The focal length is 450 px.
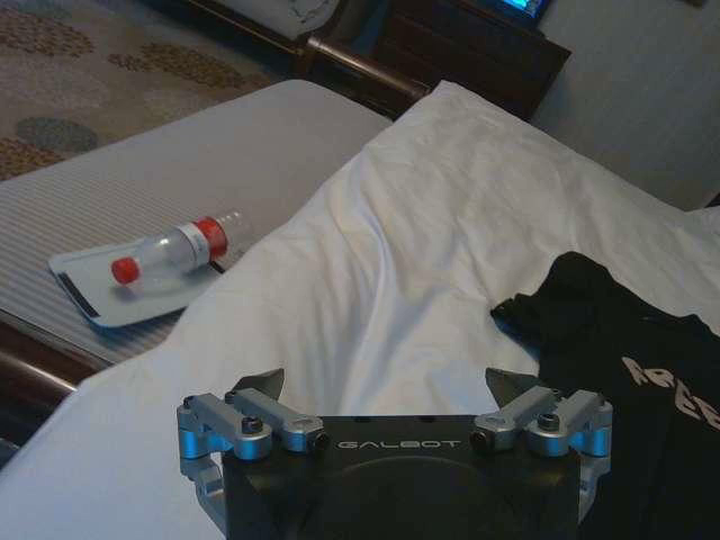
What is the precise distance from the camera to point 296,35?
2764 millimetres

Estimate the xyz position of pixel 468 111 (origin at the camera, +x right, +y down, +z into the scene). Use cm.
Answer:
(32.4, -50.2, 135.2)

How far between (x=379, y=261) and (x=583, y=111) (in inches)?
131.26

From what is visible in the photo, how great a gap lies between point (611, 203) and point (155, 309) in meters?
1.102

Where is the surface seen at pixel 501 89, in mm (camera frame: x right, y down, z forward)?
(890, -1198, 2832)

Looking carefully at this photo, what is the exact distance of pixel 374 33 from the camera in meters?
3.156

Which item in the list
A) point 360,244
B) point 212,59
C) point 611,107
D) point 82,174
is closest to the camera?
point 360,244

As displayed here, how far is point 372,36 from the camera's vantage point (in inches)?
124.91

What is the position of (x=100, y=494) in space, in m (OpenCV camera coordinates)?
(-0.139, 0.116, 0.234)

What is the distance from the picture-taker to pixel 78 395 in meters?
0.278

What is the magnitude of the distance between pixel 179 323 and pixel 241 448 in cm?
24.3

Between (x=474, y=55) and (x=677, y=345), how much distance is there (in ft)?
8.561

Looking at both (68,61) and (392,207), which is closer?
(392,207)

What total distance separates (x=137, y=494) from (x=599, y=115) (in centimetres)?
369.9

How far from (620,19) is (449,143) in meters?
2.758

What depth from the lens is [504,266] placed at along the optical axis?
0.636 m

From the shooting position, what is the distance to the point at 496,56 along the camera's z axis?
275.0 cm

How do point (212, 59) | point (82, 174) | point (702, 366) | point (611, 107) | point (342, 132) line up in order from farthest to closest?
point (611, 107) > point (212, 59) > point (342, 132) > point (82, 174) > point (702, 366)

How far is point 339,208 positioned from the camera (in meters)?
0.604

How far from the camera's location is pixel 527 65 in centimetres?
273.2

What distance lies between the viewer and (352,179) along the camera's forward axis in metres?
0.714

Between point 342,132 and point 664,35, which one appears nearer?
point 342,132

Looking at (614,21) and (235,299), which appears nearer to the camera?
(235,299)
